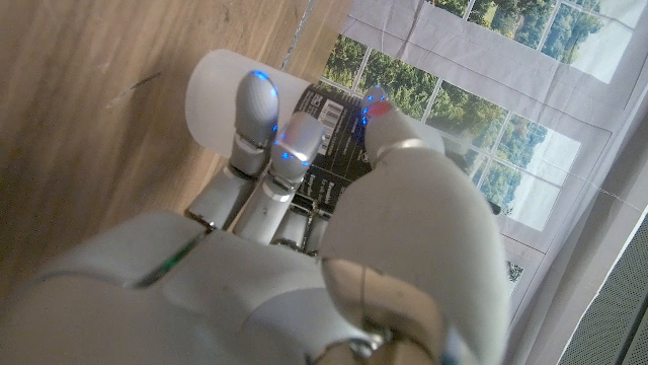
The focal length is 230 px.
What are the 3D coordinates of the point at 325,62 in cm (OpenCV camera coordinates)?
(-0.6, -29.5, 56.4)

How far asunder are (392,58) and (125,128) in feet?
1.974

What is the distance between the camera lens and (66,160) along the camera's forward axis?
111 mm

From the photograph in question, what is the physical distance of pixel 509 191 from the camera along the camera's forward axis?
59.4 centimetres

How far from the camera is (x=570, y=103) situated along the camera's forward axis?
575mm

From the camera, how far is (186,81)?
0.536ft

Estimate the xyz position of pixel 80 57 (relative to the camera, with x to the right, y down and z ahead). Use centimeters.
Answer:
(-11.0, -5.5, 10.0)

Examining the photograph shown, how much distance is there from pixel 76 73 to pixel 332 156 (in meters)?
0.121

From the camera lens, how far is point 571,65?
569mm

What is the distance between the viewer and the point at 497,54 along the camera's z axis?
0.574 meters

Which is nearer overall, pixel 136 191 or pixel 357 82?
pixel 136 191

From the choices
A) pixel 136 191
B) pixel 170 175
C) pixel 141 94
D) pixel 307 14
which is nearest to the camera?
pixel 141 94

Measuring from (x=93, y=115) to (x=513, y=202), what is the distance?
0.778m

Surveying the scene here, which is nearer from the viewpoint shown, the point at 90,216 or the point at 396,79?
the point at 90,216

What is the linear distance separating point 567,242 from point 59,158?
913 mm

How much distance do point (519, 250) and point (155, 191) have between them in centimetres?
78.7

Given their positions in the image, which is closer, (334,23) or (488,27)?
(334,23)

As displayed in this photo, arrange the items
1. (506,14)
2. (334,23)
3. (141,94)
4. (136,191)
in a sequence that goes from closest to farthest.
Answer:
(141,94) → (136,191) → (334,23) → (506,14)

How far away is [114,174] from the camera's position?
0.139m

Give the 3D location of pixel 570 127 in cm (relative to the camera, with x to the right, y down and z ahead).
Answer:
(62.1, -15.0, 57.9)

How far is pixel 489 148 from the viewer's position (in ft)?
1.932

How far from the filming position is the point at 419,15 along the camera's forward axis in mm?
574
